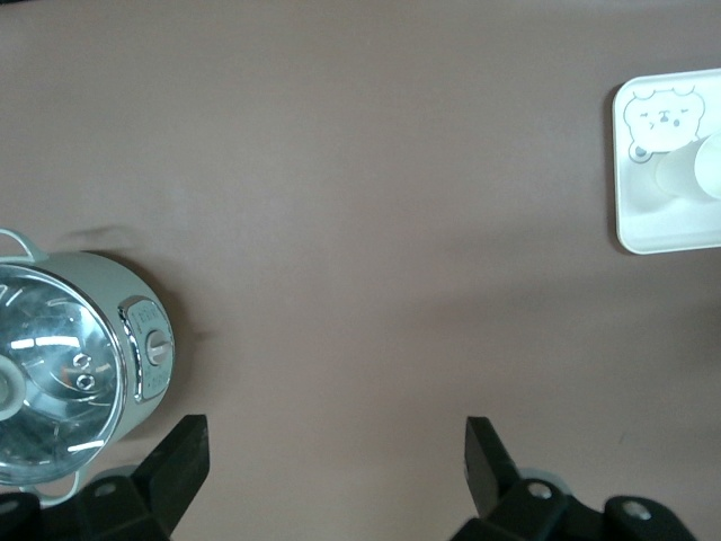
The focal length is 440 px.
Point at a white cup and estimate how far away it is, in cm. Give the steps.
Pixel: (690, 171)
Edge pixels: (688, 144), (688, 197)
Apparent span = 197 − 144 = 53 px
Real span ≈ 6.1 cm
Distance = focal length × real span ÷ apparent span = 440 × 6.1 ÷ 53 = 50.6 cm
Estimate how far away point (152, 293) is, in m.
0.554
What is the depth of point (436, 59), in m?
0.549
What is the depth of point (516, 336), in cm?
58.6
